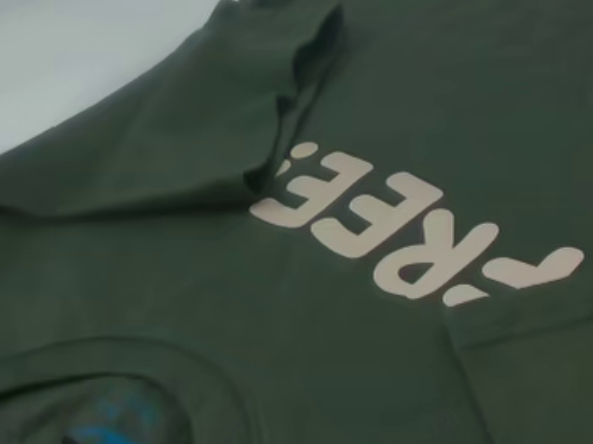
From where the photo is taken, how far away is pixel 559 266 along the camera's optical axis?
0.371m

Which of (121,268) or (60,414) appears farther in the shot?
(121,268)

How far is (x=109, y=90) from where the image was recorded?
614 millimetres

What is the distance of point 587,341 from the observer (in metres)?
0.338

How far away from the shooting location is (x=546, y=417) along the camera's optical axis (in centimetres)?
31.7

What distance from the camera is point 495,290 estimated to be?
37.1 cm

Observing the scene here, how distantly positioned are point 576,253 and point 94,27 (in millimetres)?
431

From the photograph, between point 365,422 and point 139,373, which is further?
point 139,373

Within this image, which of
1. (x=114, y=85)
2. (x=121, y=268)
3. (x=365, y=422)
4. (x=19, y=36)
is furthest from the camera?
(x=19, y=36)

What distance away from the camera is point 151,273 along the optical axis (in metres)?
0.443

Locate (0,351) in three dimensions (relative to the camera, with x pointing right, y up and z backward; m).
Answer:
(-0.123, -0.054, -0.426)

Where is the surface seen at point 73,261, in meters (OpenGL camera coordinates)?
(-0.102, -0.018, -0.468)

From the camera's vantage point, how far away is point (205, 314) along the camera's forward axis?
40.9cm

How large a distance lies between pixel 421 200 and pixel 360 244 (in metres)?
0.034

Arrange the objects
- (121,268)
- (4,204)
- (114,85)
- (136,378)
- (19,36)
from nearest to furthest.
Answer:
1. (136,378)
2. (121,268)
3. (4,204)
4. (114,85)
5. (19,36)

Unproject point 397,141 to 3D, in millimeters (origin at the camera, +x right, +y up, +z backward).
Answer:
(46, 37, -470)

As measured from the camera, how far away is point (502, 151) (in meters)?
0.440

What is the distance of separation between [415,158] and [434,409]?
152 mm

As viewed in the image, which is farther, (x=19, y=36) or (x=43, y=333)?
(x=19, y=36)

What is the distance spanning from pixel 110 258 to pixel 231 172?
7.0 centimetres

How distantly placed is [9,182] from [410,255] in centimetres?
23.9

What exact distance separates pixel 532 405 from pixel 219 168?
0.221 metres

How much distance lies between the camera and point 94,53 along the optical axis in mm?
667
